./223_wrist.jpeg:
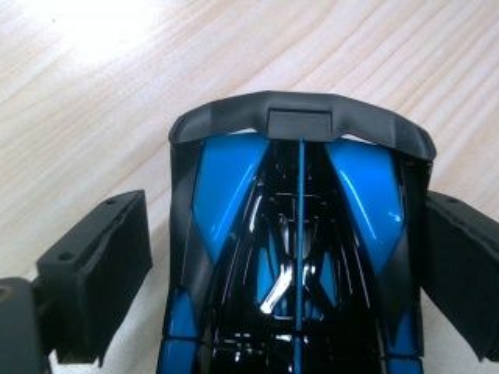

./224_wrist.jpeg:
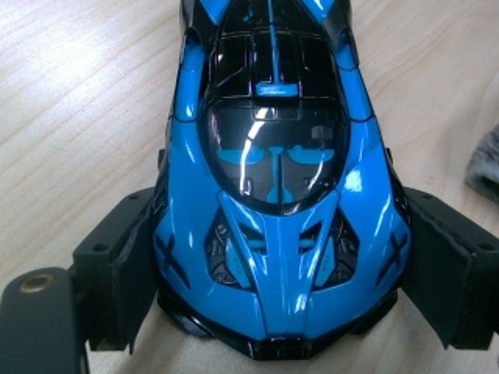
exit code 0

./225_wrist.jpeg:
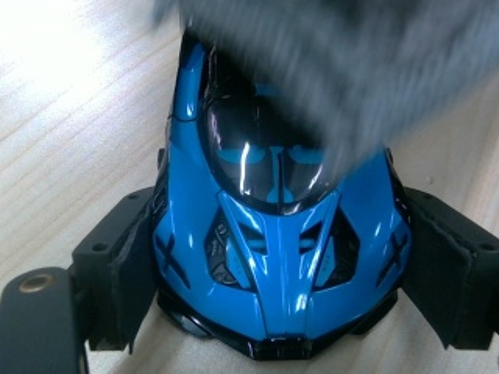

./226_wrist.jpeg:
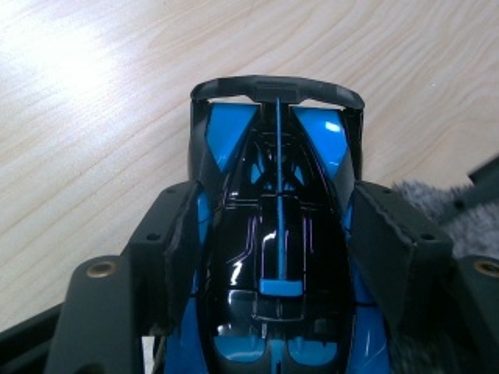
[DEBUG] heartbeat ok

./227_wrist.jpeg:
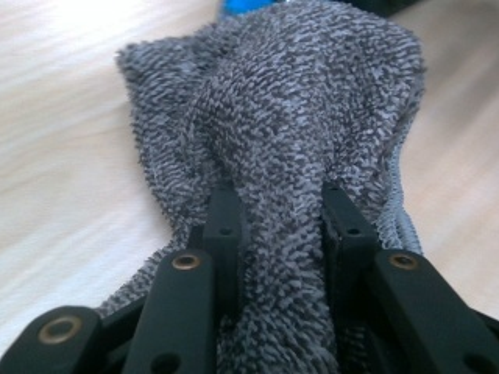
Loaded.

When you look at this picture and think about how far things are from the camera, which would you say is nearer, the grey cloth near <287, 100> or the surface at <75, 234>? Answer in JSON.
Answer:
{"value": "grey cloth near <287, 100>"}
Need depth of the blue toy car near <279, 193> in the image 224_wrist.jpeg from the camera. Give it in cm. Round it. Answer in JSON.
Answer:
{"value_cm": 8}
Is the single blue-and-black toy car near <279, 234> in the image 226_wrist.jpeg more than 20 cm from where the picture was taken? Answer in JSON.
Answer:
{"value": false}
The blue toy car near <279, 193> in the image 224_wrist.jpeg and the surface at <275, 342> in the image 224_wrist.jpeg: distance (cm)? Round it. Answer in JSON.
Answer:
{"value_cm": 3}
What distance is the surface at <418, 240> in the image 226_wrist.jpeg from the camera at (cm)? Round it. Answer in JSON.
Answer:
{"value_cm": 7}
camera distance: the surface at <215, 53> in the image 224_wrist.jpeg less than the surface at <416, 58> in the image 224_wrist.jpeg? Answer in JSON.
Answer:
{"value": true}
